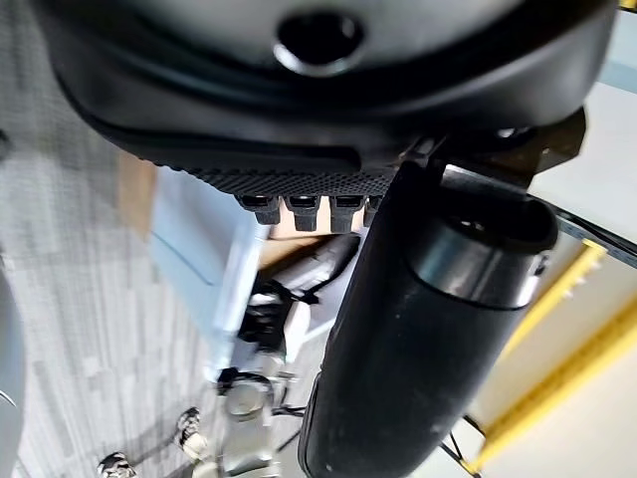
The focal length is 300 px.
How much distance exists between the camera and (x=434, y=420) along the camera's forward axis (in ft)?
0.219

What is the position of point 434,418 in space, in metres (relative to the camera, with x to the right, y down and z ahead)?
(0.022, 0.037, 0.066)

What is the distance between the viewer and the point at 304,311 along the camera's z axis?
446 millimetres

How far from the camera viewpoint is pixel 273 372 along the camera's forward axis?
0.368 m

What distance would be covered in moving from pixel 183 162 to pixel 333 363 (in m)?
0.055

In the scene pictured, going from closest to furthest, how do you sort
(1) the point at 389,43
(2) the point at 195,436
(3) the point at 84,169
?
(1) the point at 389,43 → (3) the point at 84,169 → (2) the point at 195,436

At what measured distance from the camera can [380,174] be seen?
0.237ft

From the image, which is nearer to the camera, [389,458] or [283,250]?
[389,458]

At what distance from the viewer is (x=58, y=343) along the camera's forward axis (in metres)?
0.686

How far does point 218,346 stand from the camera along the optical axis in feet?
1.356

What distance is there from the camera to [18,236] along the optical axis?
1.704 ft

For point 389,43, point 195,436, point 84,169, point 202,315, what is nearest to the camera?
point 389,43

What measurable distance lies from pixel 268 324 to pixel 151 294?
55.5 centimetres

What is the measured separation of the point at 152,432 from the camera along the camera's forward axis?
3.843 ft

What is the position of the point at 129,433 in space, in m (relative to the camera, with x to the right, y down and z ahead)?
(-0.724, 0.652, 1.067)

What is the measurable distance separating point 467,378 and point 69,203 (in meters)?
0.713

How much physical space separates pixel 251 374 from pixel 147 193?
378 millimetres

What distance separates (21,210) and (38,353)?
1.187 ft

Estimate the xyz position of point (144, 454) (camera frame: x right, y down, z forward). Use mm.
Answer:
(-770, 834, 1224)

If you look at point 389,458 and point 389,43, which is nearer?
point 389,43

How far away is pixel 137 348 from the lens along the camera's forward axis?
868mm

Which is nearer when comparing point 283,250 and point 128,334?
point 283,250

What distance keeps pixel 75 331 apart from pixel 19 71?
1.811 feet
